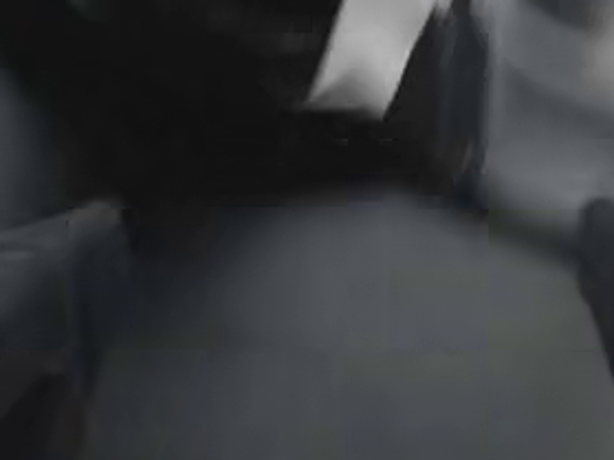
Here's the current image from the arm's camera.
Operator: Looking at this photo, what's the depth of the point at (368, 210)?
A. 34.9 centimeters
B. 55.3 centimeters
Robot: B.
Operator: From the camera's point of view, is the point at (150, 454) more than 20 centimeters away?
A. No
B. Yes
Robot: B.
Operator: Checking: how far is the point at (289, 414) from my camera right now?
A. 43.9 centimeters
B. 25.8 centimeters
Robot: A.
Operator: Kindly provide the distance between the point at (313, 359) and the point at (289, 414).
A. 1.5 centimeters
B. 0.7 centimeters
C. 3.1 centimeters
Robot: C.
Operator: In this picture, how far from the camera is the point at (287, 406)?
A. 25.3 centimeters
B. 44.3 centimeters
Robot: B.
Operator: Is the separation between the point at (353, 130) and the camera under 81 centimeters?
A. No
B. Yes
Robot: B.
